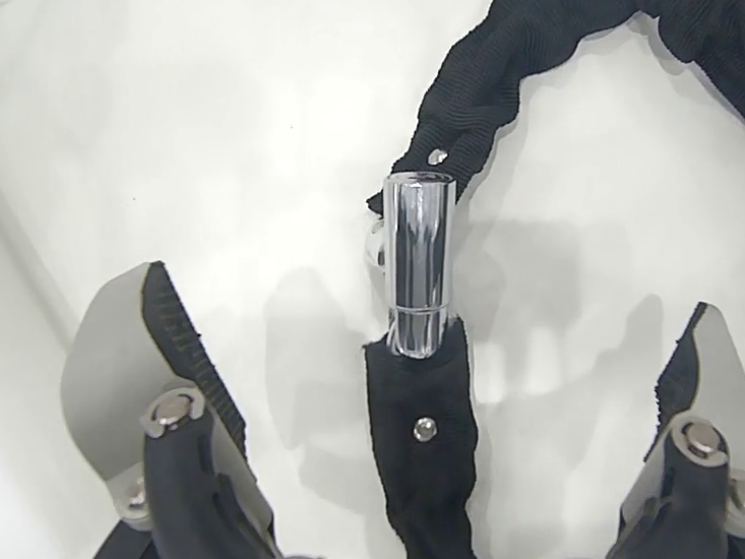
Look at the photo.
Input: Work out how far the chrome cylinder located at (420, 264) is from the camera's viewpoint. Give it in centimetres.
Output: The camera is 12.6 cm from the chrome cylinder located at (420, 264).
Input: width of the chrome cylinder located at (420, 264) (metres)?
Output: About 0.018 m.
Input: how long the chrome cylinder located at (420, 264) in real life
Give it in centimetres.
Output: Approximately 5.0 cm.
